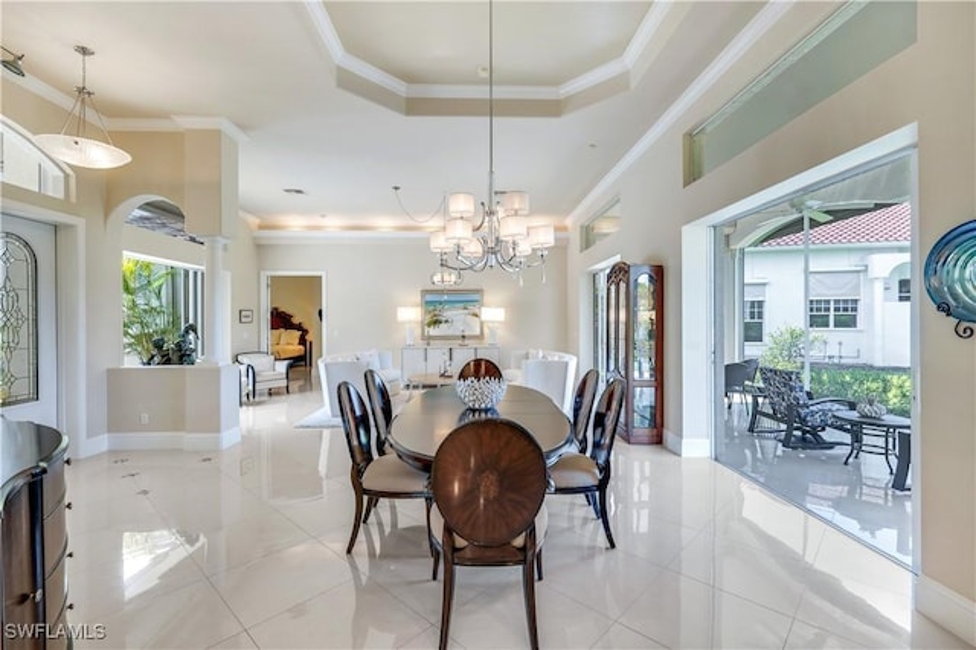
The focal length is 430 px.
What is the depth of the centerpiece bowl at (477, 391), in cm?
279.7
